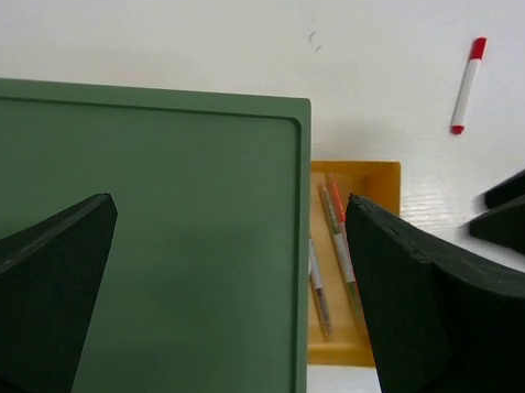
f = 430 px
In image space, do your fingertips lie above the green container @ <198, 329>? Yes.
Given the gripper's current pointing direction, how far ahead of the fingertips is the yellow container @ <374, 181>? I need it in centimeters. The approach-axis offset between the TCP and the yellow container @ <374, 181> is 18.0 cm.
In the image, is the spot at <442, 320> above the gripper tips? No.
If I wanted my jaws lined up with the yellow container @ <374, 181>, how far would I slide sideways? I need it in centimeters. The sideways correction needed to align the end effector with the yellow container @ <374, 181> is 14.2 cm right.
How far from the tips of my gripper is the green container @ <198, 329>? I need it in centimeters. Distance from the fingertips to the green container @ <198, 329>: 9.6 cm.
